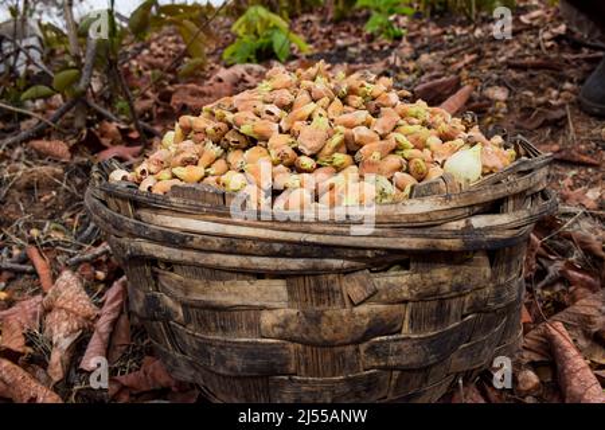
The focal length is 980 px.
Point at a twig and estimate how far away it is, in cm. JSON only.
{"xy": [129, 102], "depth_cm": 117.5}
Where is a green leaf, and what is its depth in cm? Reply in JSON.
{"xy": [191, 38], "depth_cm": 123.0}
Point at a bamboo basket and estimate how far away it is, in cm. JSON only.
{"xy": [327, 288], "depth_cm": 78.0}
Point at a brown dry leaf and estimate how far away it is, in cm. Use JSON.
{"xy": [66, 320], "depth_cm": 95.7}
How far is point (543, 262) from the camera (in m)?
1.010
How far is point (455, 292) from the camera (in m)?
0.800
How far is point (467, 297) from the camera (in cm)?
81.1
